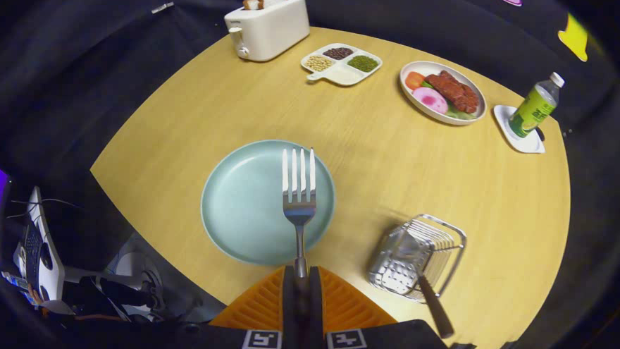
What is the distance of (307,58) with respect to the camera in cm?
49.1

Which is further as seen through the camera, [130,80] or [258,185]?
[130,80]

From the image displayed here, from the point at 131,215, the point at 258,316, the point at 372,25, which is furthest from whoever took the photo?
the point at 372,25

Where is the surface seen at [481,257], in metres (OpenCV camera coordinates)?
(0.270, 0.147, 0.264)

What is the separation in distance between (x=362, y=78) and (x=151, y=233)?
0.544m

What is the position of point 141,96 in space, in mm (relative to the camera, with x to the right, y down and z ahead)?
(-753, -410, 780)

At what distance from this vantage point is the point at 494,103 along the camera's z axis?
1.286ft

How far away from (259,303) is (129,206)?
0.444 metres

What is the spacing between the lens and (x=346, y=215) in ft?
1.079

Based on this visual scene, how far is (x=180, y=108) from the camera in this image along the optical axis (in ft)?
1.571

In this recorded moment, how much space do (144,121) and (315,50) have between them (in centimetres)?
50.3

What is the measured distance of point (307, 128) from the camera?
408mm

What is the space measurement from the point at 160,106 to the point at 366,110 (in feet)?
1.686

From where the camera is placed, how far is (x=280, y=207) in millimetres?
337

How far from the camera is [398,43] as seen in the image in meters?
0.541

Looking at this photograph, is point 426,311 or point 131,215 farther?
point 131,215

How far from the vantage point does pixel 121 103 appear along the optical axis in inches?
27.96
